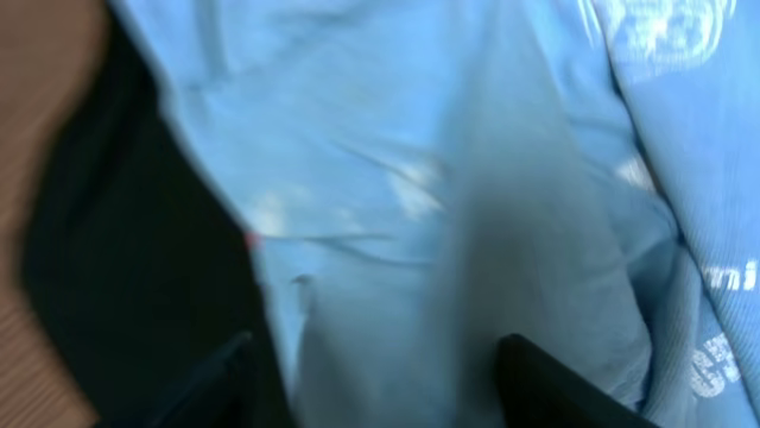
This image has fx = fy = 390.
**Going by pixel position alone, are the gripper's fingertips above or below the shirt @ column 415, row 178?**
below

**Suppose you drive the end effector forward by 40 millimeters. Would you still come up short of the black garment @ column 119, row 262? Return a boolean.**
true

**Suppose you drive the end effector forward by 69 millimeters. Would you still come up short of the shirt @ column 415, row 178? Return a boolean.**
false

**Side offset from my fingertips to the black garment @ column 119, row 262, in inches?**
3.9 to the left

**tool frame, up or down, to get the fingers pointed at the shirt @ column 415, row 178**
up

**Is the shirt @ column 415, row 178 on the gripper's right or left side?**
right

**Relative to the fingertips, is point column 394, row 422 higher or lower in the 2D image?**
lower

